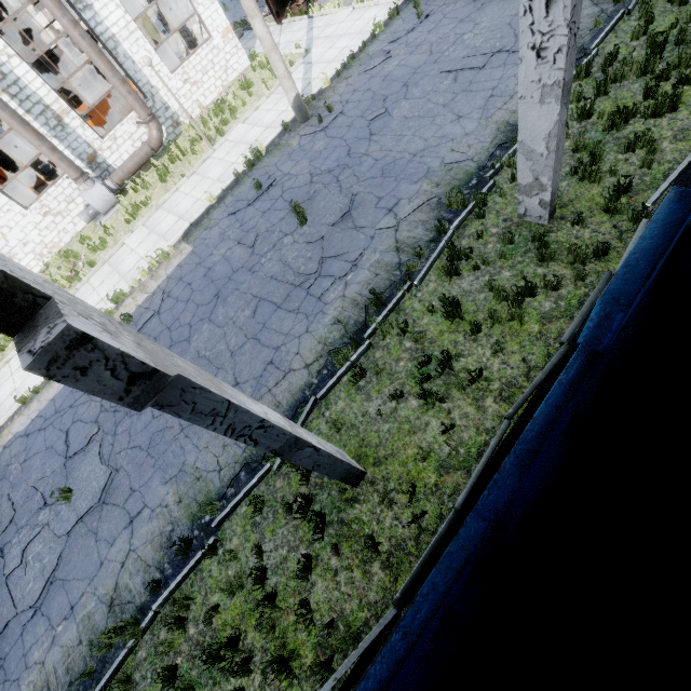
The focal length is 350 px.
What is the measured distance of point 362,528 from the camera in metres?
5.34

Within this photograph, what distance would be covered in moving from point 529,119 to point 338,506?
22.1 feet

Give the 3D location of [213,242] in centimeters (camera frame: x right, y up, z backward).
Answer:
(-426, 332, -1112)

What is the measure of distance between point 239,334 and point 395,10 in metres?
14.7

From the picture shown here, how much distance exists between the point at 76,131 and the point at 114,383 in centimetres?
1892

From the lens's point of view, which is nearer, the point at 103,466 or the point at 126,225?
the point at 103,466

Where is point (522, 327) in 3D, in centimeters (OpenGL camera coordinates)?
(299, 30, -586)

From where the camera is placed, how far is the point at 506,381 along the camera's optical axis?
5.54m

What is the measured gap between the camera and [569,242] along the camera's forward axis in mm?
6266

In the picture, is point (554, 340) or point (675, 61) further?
point (675, 61)

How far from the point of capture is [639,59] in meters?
7.70

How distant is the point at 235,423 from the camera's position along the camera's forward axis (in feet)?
10.2

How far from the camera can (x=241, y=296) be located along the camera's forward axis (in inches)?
363

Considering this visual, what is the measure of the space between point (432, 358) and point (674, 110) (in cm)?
676

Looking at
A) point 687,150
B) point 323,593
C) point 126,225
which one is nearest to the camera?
point 323,593

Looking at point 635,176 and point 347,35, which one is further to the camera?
point 347,35

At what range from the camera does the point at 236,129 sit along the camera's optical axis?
14.6m

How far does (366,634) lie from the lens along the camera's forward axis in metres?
4.68

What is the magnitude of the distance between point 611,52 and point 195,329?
11.9m

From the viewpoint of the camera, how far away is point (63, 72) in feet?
86.0

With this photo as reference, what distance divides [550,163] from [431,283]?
2.71 m

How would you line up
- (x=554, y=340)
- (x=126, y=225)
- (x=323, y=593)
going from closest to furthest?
(x=323, y=593), (x=554, y=340), (x=126, y=225)

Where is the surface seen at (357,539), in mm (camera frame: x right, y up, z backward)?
(190, -2967, -5289)
